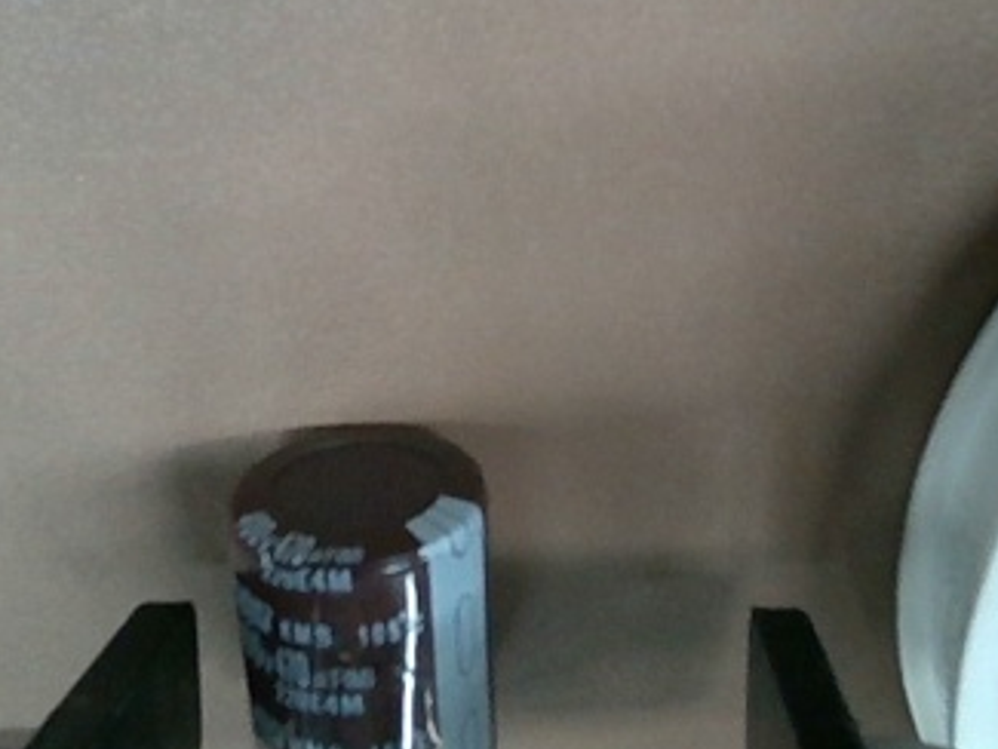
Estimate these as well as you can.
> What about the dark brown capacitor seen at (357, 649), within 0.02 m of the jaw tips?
Nope.
